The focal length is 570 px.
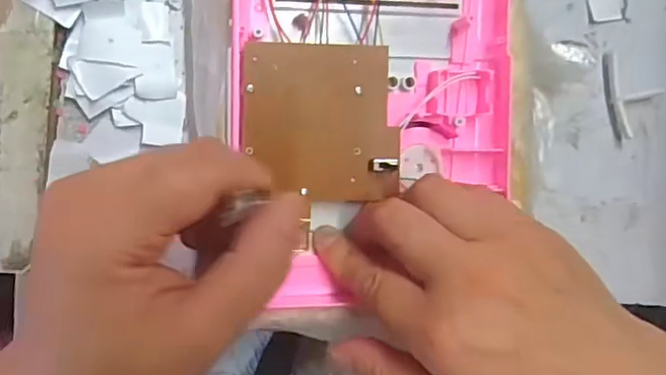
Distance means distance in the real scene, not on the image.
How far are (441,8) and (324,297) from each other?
0.153 meters

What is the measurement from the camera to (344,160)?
267 millimetres

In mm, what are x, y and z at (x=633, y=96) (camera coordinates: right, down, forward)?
(172, -53, 335)

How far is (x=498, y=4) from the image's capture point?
0.276m

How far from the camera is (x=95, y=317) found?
6.57 inches

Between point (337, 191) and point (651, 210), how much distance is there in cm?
20.1

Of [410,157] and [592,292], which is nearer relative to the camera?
[592,292]

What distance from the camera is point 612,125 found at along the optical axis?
335 millimetres

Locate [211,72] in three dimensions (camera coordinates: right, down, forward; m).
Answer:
(-0.057, -0.054, 0.263)

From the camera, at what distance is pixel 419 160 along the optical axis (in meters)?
0.285

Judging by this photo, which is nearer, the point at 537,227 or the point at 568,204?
the point at 537,227

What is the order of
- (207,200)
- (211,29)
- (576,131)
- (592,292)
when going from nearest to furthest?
(207,200)
(592,292)
(211,29)
(576,131)

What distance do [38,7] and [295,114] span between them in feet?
0.439

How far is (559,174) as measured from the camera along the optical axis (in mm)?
336

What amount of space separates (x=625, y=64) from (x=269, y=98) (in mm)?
212

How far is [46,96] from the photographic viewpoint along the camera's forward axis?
0.265 meters

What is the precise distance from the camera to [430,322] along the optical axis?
0.212m

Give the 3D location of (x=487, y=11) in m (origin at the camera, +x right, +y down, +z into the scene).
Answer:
(0.075, -0.086, 0.278)

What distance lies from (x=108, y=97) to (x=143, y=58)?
0.026 meters

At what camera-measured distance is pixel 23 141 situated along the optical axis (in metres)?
0.265

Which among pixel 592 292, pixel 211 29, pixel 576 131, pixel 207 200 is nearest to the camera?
pixel 207 200

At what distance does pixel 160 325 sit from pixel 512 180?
0.592 ft
